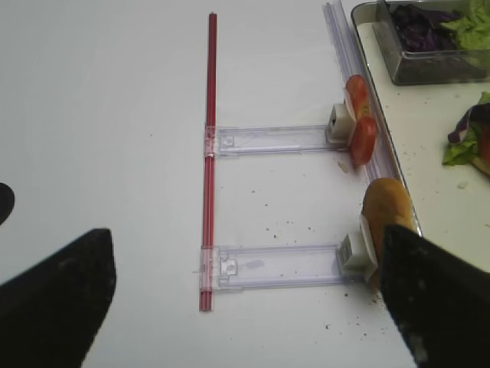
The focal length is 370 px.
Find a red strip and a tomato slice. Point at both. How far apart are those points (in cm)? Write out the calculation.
Red strip: at (208, 215), depth: about 36.1 cm
Tomato slice: at (361, 149), depth: about 34.9 cm
Gap in the image plane: about 15.6 cm
Depth gap = 36.1 - 34.9 = 1.2 cm
Distance = sqrt(gap in the image plane^2 + depth gap^2) = sqrt(15.6^2 + 1.2^2) = 15.6 cm
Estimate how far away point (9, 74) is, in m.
0.473
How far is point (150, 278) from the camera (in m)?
0.328
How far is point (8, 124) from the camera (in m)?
0.428
